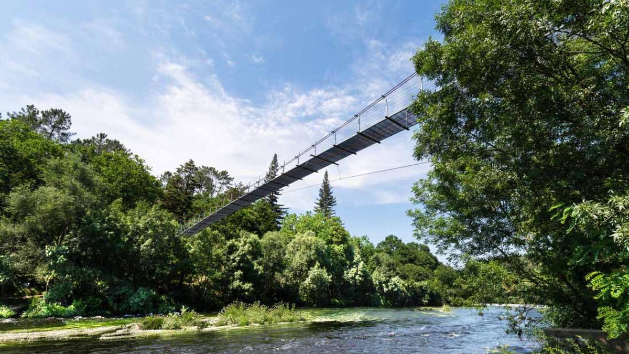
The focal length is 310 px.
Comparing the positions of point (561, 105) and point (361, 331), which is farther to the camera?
point (361, 331)

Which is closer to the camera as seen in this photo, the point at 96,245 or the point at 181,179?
the point at 96,245

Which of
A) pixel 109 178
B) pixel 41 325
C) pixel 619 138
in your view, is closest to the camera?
pixel 619 138

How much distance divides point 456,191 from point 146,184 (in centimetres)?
4713

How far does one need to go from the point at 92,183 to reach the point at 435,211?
2738 cm

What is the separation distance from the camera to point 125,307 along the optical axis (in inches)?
814

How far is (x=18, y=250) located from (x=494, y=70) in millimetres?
26941

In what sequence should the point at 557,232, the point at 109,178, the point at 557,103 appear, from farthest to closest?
the point at 109,178 → the point at 557,232 → the point at 557,103

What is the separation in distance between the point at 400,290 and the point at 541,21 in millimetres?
43953

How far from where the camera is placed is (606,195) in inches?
214

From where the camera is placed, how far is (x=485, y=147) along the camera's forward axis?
7.32 metres

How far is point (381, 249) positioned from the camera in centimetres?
7700

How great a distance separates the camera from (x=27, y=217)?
67.2ft

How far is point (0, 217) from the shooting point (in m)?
22.5

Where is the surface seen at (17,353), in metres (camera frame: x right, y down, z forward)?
(-8.74, 5.19, 9.05)

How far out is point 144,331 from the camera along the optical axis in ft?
45.8

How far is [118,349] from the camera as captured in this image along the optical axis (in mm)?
10281

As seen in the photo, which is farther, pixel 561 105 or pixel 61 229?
pixel 61 229

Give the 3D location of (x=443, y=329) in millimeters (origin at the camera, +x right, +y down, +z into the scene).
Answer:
(7606, 8985, 18203)

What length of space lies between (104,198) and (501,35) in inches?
1277

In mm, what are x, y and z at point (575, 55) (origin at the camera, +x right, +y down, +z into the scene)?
(4839, -2242, 5703)

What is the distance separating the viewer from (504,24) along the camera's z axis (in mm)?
5234

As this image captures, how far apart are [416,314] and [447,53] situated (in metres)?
28.7
